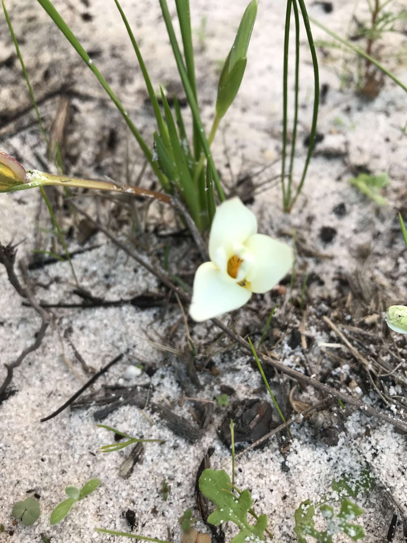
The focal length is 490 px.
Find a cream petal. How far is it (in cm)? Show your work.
Location: (231, 227)
Opposite edges: (212, 261), (243, 204)
Size in pixels = sqrt((243 - 212)^2 + (261 - 204)^2) = 65 px
Real size ≈ 2.0 cm
Distance from the camera = focal length * real size / size in pixels = 490 * 2.0 / 65 = 15.1 cm
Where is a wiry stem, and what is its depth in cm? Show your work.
Location: (82, 183)
Opposite edges: (3, 191), (170, 197)
Size in pixels = sqrt((170 - 3)^2 + (197 - 191)^2) = 167 px
Real size ≈ 6.1 cm
Distance from the camera = focal length * real size / size in pixels = 490 * 6.1 / 167 = 17.9 cm
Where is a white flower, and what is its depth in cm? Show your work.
Location: (236, 263)
Opposite edges: (201, 321), (256, 221)
Size in pixels = sqrt((256 - 201)^2 + (321 - 221)^2) = 114 px
Real size ≈ 3.5 cm
Distance from the camera = focal length * real size / size in pixels = 490 * 3.5 / 114 = 15.0 cm
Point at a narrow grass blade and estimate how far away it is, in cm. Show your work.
Location: (182, 167)
Opposite edges: (160, 89), (199, 228)
Size in pixels = sqrt((199 - 160)^2 + (228 - 89)^2) = 144 px
Real size ≈ 6.0 cm
Distance from the camera = focal length * real size / size in pixels = 490 * 6.0 / 144 = 20.4 cm
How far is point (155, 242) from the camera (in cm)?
24.2
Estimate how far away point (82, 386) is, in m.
0.204
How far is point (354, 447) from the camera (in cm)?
18.4
